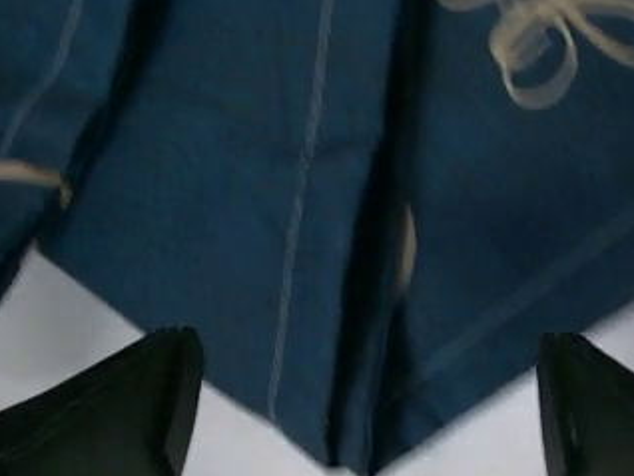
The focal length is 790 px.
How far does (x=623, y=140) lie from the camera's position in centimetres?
17.4

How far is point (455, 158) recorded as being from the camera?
0.642 ft

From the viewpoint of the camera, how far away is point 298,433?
0.242 m

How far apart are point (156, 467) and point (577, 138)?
0.382 ft

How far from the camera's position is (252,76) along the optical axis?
21.6 centimetres

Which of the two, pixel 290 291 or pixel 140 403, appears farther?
pixel 290 291

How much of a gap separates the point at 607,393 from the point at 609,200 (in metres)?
0.086

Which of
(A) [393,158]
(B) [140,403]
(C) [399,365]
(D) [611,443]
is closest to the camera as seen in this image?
(D) [611,443]

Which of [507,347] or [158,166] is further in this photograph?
[158,166]

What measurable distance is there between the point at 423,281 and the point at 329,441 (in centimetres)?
6.2

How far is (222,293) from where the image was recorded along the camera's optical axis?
0.245 m

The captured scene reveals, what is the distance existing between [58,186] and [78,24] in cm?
4.9

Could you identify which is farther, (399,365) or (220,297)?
(220,297)

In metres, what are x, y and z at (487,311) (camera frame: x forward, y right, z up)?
(0.205, 0.046, -0.020)

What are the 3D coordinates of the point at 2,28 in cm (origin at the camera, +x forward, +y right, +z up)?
(25.1, -9.6, 6.4)

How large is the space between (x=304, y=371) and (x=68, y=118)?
104 millimetres

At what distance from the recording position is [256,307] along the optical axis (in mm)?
240

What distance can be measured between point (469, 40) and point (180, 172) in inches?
3.86

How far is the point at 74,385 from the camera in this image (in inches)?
4.54

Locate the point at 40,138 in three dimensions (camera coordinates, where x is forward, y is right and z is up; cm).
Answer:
(24.8, -8.4, 3.0)

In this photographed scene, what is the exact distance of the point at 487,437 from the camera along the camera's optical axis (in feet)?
0.722

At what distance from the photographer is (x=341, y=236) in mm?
215

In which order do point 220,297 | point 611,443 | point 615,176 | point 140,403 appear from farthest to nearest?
point 220,297 > point 615,176 > point 140,403 > point 611,443
